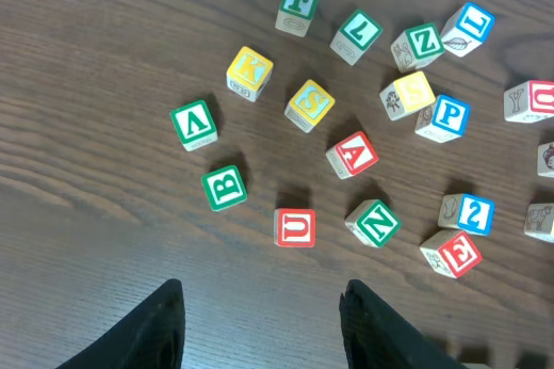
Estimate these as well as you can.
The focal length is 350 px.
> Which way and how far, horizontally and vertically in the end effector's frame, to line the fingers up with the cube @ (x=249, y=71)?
left 0.009 m, up 0.024 m
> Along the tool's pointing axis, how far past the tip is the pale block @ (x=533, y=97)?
0.240 m
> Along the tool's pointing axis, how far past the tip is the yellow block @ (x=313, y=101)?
0.220 m
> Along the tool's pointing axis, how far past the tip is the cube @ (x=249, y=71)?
0.229 m
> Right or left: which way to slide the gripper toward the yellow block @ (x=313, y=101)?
right
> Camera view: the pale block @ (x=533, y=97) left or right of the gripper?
right
